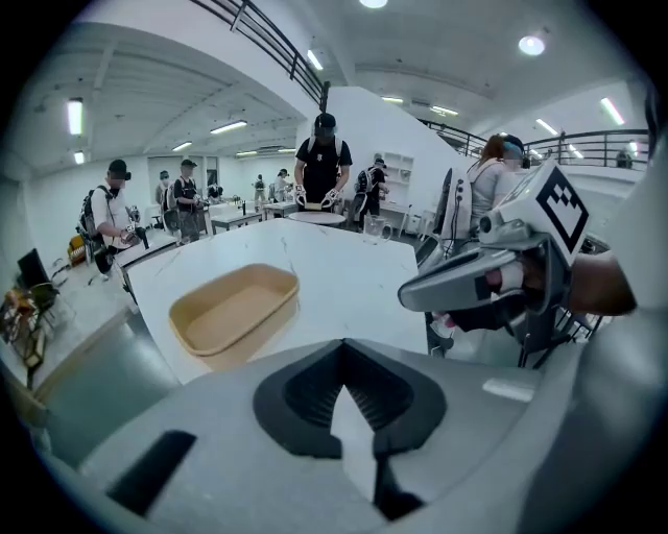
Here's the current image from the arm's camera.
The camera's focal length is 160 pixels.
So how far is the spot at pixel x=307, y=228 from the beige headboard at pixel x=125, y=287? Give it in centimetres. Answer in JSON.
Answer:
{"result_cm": null}
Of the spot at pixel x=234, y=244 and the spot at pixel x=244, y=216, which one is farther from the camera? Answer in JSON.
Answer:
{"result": "spot at pixel x=244, y=216"}
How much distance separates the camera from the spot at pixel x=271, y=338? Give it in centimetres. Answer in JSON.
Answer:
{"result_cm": 19.5}
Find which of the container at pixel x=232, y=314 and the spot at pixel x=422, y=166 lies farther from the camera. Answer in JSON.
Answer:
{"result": "spot at pixel x=422, y=166"}
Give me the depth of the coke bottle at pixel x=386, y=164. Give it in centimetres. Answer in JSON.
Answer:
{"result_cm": null}
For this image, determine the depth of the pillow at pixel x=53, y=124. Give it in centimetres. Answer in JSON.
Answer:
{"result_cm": null}
